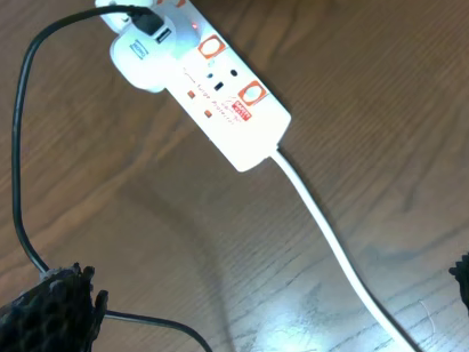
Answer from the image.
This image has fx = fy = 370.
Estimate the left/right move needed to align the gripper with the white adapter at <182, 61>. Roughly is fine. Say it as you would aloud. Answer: Left: three inches
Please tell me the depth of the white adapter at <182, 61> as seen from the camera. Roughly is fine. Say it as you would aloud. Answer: Twelve inches
